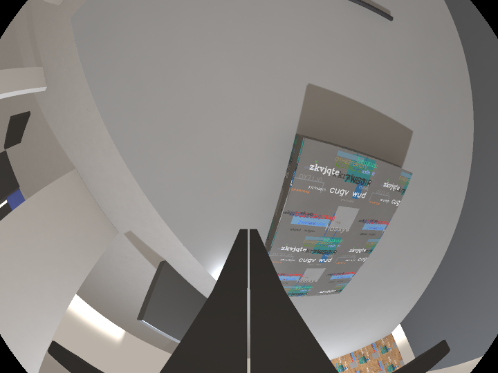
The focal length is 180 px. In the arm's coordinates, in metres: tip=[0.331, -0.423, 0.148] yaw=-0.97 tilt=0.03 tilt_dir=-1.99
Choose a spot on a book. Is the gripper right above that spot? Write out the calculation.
Book: pixel (330, 215)
Going straight down, the gripper lands at: (247, 171)
Gap right in the image ≈ 0.085 m
Gap up in the image ≈ -0.037 m
Image right, in the arm's axes = (cos(yaw), sin(yaw)) = (cos(-0.97), sin(-0.97)) = (0.565, -0.825)
Image up, in the arm's axes = (-sin(yaw), cos(yaw)) = (0.825, 0.565)
Move = gap right * image right + gap up * image up = 0.085 * (0.565, -0.825) + (-0.037) * (0.825, 0.565) = (0.018, -0.091) m
New position = tip + move = (0.331, -0.423) + (0.018, -0.091) = (0.349, -0.514) m
Distance to move = sqrt(0.018^2 + (-0.091)^2) = 0.093 m
Lined up (within 0.02 m)? 0.093 >= 0.02, so no
